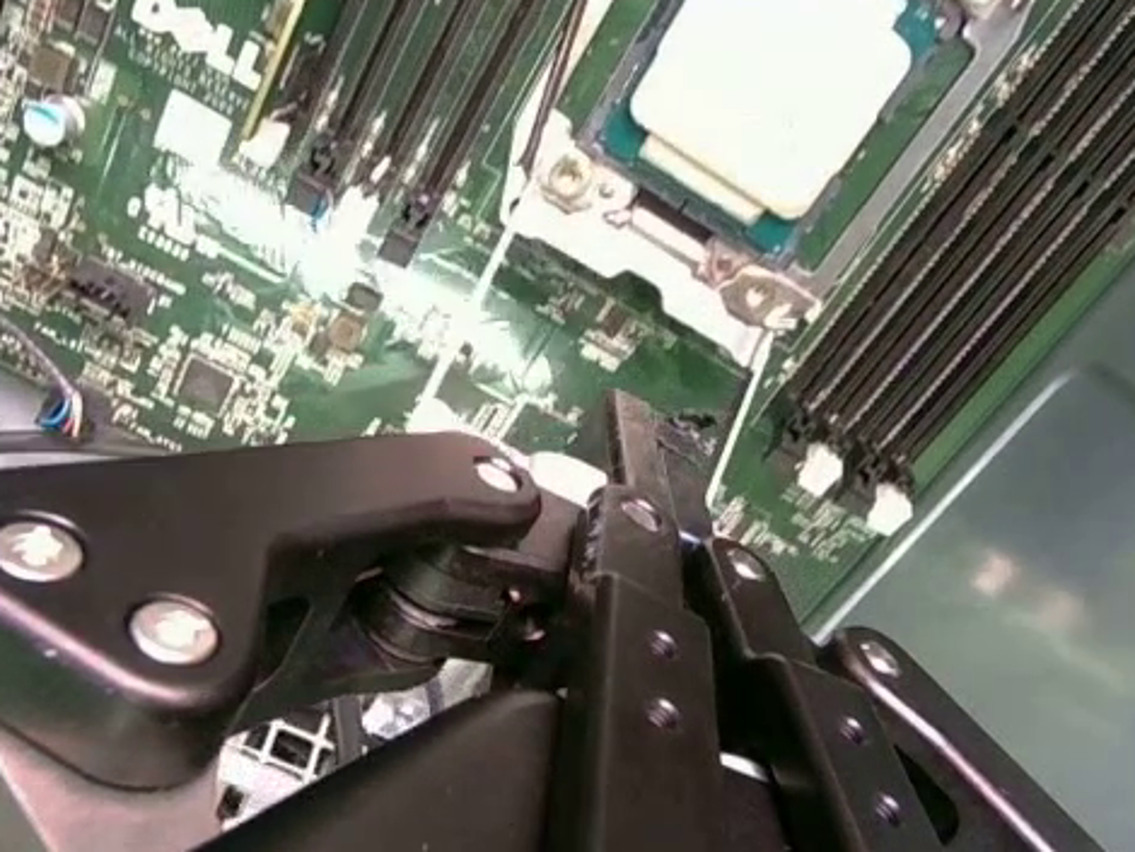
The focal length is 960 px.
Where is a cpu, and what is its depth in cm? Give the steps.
Position in the image: (773, 68)
Edges: (679, 13), (866, 133)
Span in pixels = sqrt((866 - 679)**2 + (133 - 13)**2) = 222 px
True span ~ 4.3 cm
Distance = focal length * true span / span in pixels = 960 * 4.3 / 222 = 18.6 cm
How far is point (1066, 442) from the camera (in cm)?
20.3
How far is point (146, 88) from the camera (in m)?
0.192
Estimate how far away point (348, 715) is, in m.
0.203
